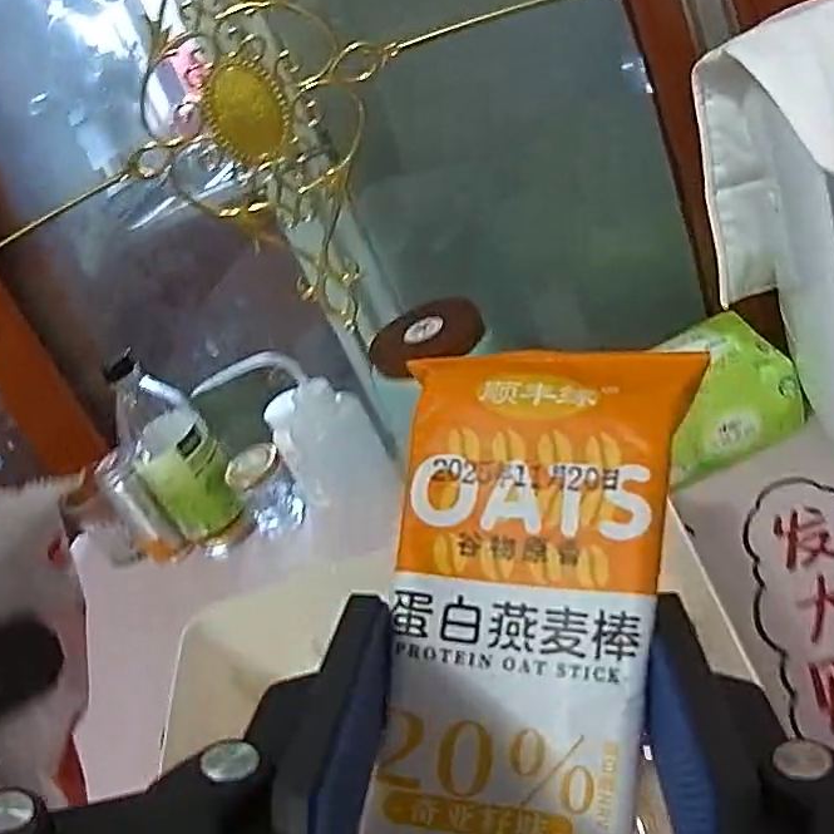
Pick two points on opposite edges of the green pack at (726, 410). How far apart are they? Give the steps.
Physical span ≈ 9.8 cm
Endpoints: (692, 328), (746, 456)
Span in pixels = √((746 − 692)² + (456 − 328)²) = 139 px
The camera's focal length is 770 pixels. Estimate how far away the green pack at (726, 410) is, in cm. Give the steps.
Depth = focal length × physical span / span in pixels = 770 × 9.8 / 139 = 54.3 cm
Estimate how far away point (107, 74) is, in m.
0.503
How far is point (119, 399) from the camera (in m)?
0.578
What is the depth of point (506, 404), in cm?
11.5
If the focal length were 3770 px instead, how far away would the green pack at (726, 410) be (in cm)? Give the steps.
Depth = focal length × physical span / span in pixels = 3770 × 9.8 / 139 = 265.8 cm
